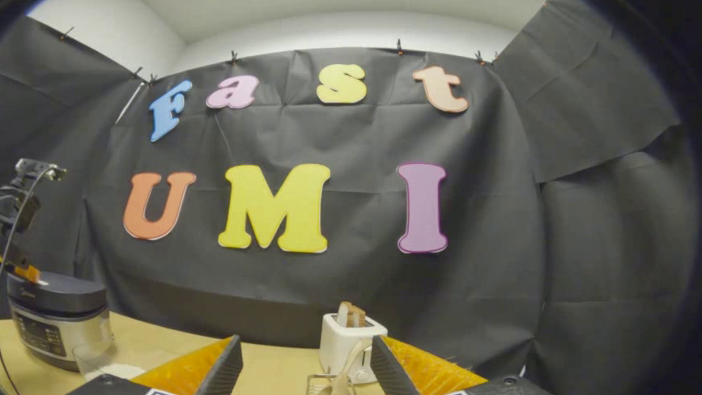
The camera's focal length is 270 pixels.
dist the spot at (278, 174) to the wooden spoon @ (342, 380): 70.1 cm
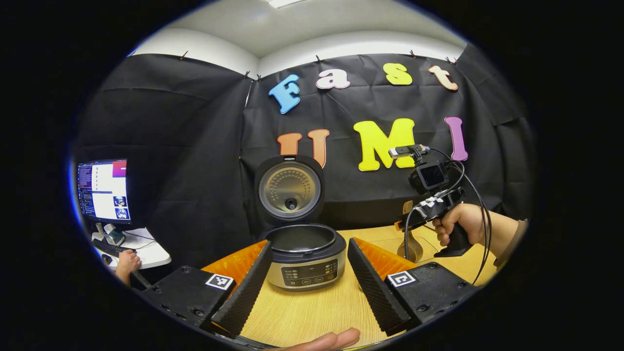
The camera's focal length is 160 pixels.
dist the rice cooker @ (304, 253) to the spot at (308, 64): 124.9 cm
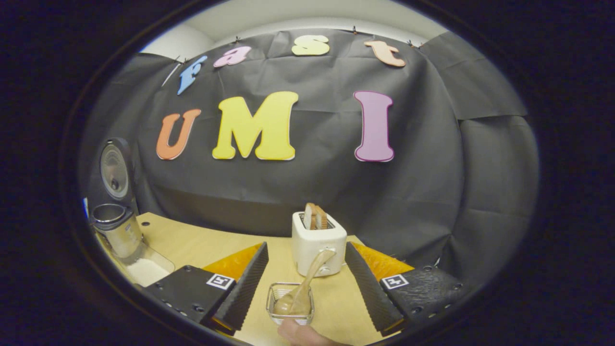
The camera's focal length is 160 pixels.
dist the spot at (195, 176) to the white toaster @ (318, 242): 60.0 cm
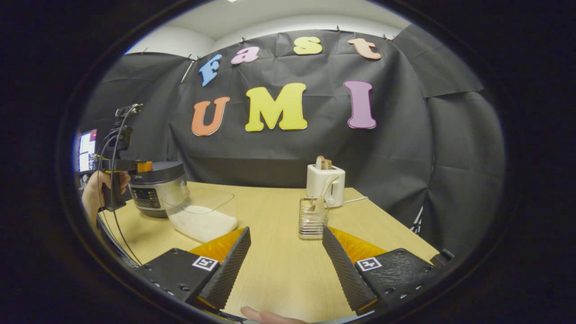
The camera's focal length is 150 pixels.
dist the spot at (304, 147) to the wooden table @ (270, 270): 63.5 cm
